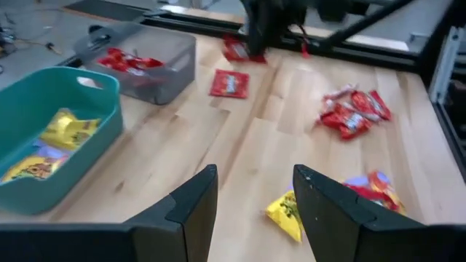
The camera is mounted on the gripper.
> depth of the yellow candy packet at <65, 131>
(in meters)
0.335 m
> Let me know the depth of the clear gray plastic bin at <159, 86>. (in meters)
0.400 m
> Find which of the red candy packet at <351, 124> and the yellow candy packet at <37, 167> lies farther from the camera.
the red candy packet
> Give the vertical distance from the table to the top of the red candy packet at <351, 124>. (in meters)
0.018 m
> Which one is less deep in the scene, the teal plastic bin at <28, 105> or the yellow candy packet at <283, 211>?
the yellow candy packet
